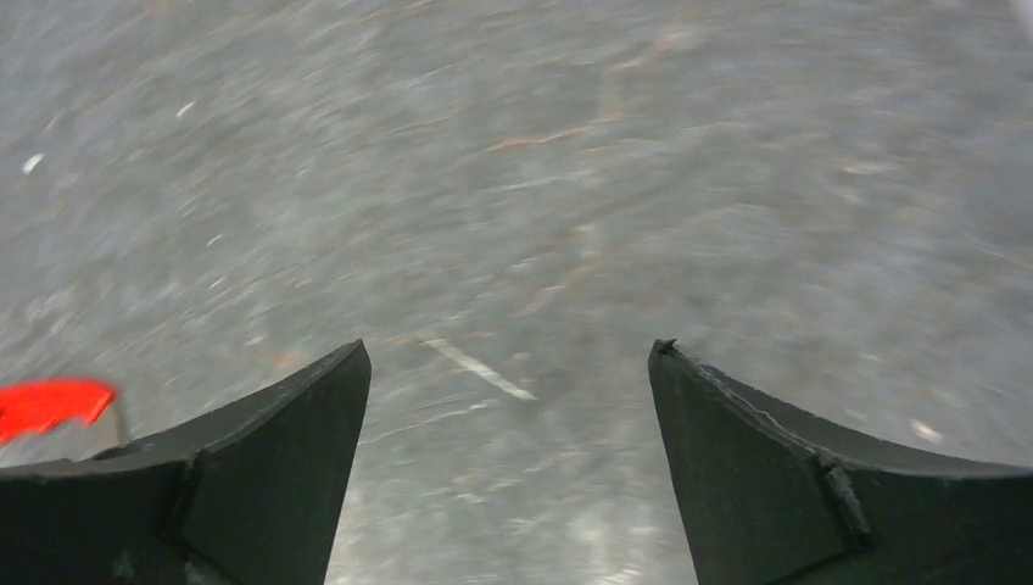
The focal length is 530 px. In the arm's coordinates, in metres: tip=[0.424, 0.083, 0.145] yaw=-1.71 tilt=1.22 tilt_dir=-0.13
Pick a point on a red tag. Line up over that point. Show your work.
Red tag: pixel (40, 402)
Spot straight below the gripper: (521, 408)
Gap right in the image ≈ -0.260 m
Gap up in the image ≈ 0.003 m
Image right, in the arm's axes = (cos(yaw), sin(yaw)) = (cos(-1.71), sin(-1.71)) = (-0.139, -0.990)
Image up, in the arm's axes = (-sin(yaw), cos(yaw)) = (0.990, -0.139)
Move = gap right × image right + gap up × image up = -0.260 × (-0.139, -0.990) + 0.003 × (0.990, -0.139) = (0.039, 0.257) m
Target = tip + move = (0.424, 0.083) + (0.039, 0.257) = (0.463, 0.340) m
Distance to move = √(0.039² + 0.257²) = 0.260 m
Lined up before the move (within 0.02 m)? 0.260 ≥ 0.02, so no
